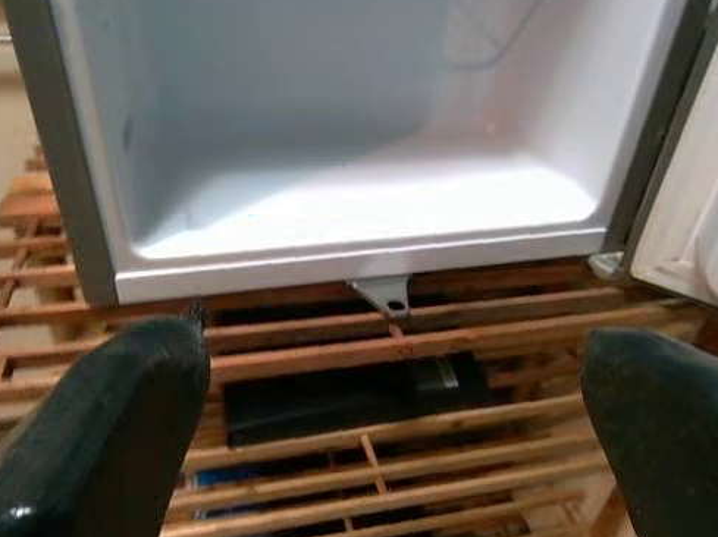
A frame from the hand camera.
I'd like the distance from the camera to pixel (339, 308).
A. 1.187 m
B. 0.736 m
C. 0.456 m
C
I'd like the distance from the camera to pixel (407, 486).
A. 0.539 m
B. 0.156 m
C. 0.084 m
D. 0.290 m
A
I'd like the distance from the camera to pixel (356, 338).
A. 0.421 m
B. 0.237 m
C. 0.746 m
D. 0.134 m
A
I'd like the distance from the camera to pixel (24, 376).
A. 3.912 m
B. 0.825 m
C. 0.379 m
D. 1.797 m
C
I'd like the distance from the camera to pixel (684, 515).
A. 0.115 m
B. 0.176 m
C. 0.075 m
C
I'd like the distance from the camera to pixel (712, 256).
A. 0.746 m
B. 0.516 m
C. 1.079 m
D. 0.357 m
D
